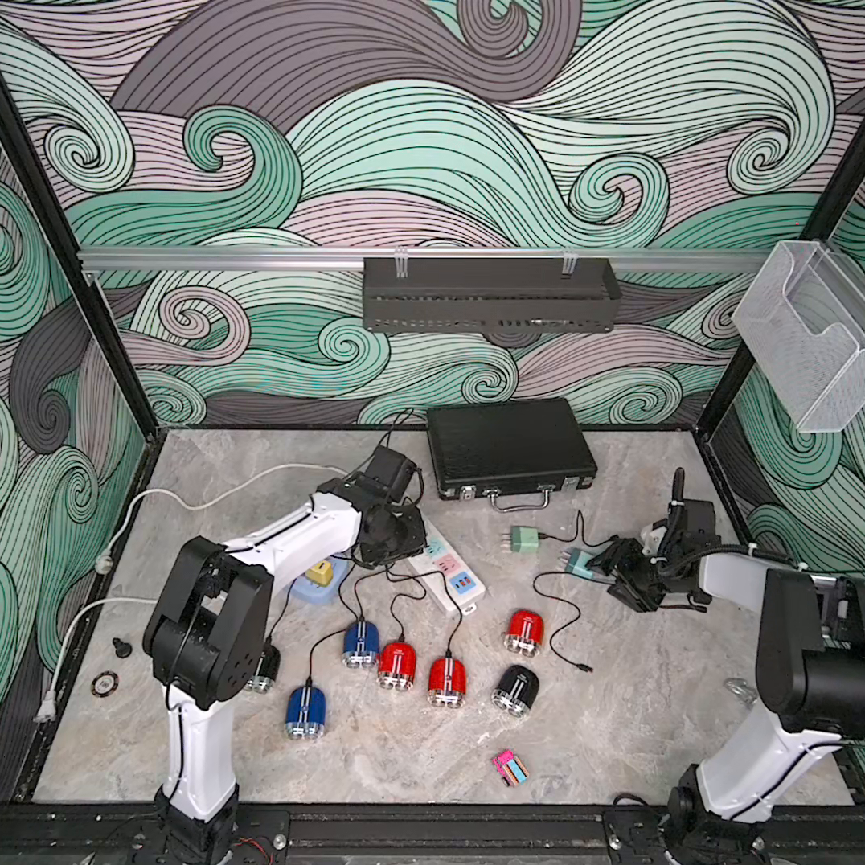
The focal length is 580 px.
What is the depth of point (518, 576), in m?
1.012
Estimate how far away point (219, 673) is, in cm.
50.6
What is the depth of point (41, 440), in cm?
91.6
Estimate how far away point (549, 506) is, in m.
1.099
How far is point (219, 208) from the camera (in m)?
0.930
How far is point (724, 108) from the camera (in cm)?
82.6
